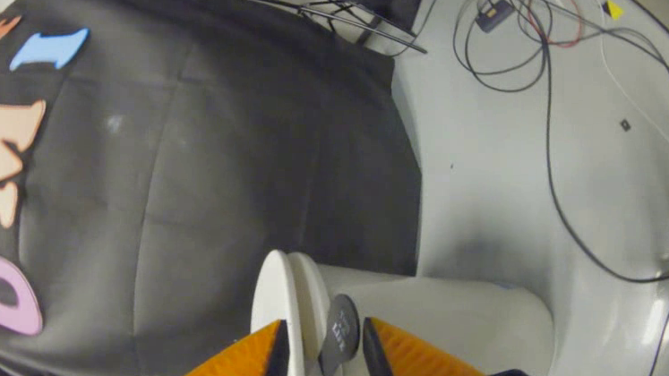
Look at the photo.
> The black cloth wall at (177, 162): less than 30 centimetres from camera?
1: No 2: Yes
1
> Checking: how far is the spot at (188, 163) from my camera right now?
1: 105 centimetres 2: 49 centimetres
2
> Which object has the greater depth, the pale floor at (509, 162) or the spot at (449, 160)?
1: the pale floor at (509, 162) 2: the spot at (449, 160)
2
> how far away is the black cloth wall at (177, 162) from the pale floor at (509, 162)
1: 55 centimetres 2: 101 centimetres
1
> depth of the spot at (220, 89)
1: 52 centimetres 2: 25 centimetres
1
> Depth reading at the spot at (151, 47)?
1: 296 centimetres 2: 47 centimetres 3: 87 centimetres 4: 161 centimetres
2
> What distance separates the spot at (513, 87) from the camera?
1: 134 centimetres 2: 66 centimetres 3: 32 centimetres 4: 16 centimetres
3
